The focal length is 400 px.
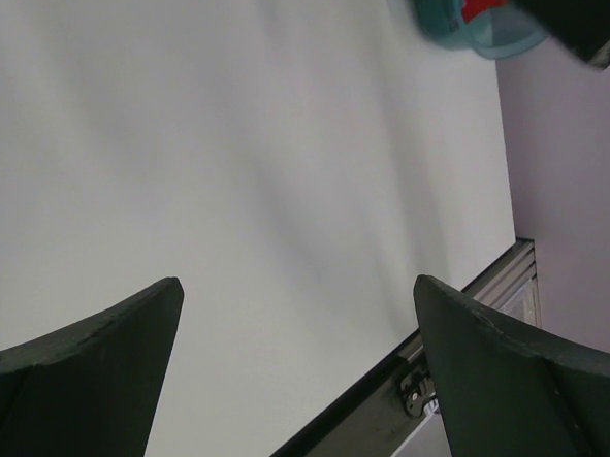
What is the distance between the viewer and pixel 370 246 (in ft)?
1.662

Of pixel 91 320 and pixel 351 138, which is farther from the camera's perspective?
pixel 351 138

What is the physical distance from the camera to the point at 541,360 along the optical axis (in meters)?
0.072

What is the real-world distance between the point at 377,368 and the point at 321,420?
105 millimetres

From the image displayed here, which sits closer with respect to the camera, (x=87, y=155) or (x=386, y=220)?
(x=87, y=155)

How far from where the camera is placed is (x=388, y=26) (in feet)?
1.585

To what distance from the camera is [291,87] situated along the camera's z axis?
411mm

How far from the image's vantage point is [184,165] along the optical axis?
353 millimetres

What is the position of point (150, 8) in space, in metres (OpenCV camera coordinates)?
(-0.125, -0.177, 0.324)

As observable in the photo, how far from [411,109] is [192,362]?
0.400 metres

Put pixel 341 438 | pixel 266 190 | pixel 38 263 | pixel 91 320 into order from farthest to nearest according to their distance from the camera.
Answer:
pixel 341 438, pixel 266 190, pixel 38 263, pixel 91 320

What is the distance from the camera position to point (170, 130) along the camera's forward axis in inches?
13.52

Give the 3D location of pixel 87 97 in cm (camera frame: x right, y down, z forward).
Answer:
(-16.5, -9.9, 30.4)

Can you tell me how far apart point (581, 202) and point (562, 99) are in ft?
0.574

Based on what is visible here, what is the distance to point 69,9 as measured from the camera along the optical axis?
29.2 cm

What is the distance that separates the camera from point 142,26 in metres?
0.322

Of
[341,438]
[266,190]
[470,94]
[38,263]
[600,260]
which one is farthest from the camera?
[600,260]

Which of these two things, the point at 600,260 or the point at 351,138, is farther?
the point at 600,260

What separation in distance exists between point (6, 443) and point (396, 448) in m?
0.629

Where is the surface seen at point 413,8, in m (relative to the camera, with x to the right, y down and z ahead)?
(0.135, -0.273, 0.505)

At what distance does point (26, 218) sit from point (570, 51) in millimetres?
348

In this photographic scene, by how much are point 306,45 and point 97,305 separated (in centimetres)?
31.7

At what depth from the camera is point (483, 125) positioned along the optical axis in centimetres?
62.8
